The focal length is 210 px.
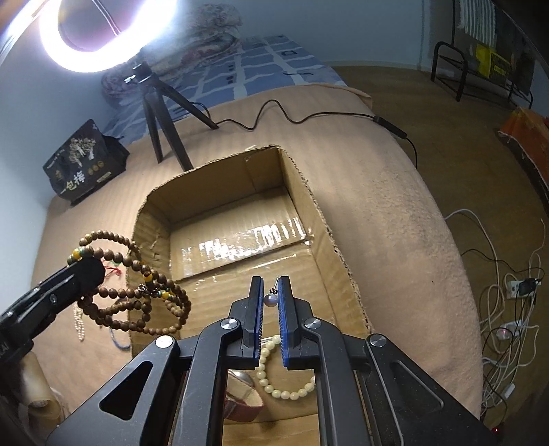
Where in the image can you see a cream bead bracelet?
[284,383]

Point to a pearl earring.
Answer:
(269, 299)

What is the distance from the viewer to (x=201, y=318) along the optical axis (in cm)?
18.8

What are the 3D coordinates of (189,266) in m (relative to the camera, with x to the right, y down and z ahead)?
(-0.088, 0.042, 0.216)

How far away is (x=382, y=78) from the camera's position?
998 millimetres

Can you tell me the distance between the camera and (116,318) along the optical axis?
0.209 meters

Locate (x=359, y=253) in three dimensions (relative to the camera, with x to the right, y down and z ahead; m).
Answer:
(0.087, 0.024, 0.192)

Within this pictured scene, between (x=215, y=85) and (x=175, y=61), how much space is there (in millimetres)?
438

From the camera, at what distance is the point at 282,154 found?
0.196 metres

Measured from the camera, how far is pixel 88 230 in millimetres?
316

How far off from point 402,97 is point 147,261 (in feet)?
4.453

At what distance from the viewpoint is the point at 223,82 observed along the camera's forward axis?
54.0cm

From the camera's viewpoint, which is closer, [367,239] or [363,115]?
[367,239]

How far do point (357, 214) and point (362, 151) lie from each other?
109 mm

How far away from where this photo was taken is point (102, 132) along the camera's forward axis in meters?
0.706

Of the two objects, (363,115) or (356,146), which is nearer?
(356,146)

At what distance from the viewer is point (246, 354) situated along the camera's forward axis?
0.065 meters

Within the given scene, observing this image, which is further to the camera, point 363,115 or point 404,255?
point 363,115

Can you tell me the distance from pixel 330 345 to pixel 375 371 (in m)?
0.019
